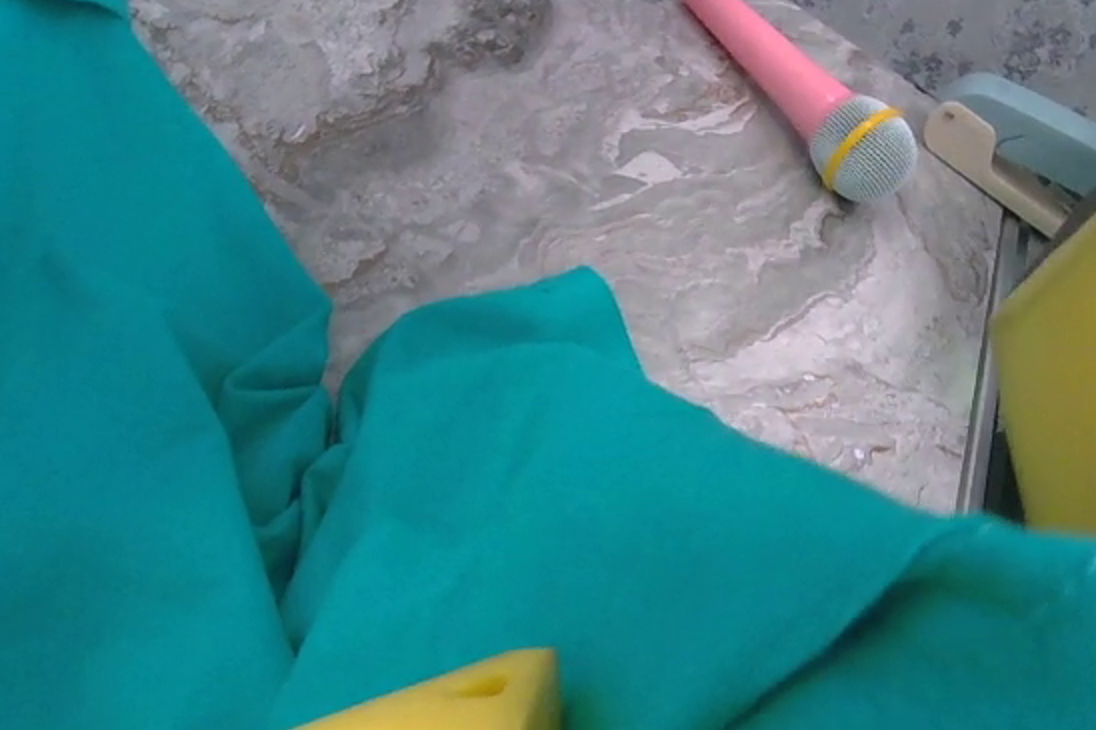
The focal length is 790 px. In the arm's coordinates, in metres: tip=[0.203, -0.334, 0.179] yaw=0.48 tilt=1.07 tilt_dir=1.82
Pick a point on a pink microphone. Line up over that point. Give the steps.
Pink microphone: at (861, 139)
Where the gripper would land: (652, 690)
Error right in the picture ~ 0.164 m
Error up in the picture ~ 0.307 m
Picture right, in the arm's axes = (cos(yaw), sin(yaw)) = (cos(0.48), sin(0.48)) = (0.887, 0.462)
Picture up, in the arm's axes = (-sin(yaw), cos(yaw)) = (-0.462, 0.887)
Move = error right * picture right + error up * picture up = 0.164 * (0.887, 0.462) + 0.307 * (-0.462, 0.887) = (0.004, 0.348) m
Goal = tip + move = (0.203, -0.334) + (0.004, 0.348) = (0.207, 0.014) m
Distance to move = sqrt(0.004**2 + 0.348**2) = 0.348 m
Lined up before the move (within 0.02 m)? 0.348 >= 0.02, so no
